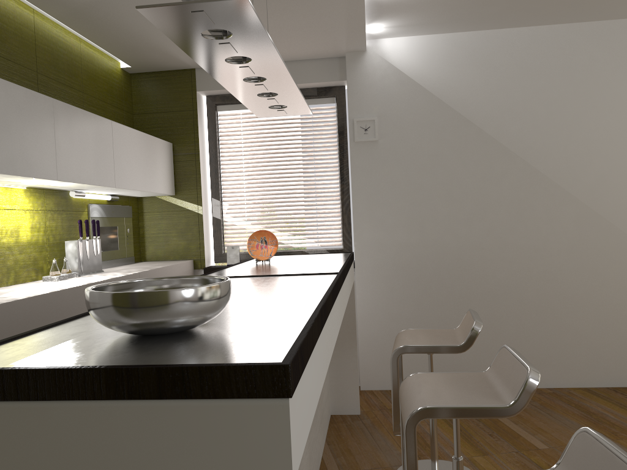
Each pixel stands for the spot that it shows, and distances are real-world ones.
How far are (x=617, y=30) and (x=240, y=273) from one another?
3.45 metres

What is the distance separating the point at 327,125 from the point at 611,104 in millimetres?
2171

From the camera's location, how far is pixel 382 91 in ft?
13.9

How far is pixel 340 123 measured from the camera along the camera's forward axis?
14.9 ft

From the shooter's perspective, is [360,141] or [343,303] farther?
[360,141]

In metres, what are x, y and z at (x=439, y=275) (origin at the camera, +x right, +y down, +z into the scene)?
(0.98, 0.31, 4.22)

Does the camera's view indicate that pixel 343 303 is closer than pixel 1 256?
Yes

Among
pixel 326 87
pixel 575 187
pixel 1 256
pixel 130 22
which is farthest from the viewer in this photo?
pixel 326 87

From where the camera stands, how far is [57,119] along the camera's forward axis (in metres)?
2.86

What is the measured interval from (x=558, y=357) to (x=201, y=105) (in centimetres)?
351

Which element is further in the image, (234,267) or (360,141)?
(360,141)

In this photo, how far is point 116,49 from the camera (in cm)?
392

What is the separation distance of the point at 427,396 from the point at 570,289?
275 cm

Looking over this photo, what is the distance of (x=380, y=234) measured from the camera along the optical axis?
14.0ft

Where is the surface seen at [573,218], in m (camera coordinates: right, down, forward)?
(1.96, -0.12, 4.10)

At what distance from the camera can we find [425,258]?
13.9 feet

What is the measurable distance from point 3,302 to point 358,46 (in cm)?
301

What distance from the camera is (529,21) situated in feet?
13.1

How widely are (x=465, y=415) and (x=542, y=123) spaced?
303 centimetres

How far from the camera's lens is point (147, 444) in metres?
0.88

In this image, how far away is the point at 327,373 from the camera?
3.71 metres

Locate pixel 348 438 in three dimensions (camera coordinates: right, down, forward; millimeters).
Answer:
(215, 1265, 3375)

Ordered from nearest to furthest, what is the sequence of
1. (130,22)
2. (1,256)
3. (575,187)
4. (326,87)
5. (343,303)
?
(343,303)
(1,256)
(130,22)
(575,187)
(326,87)
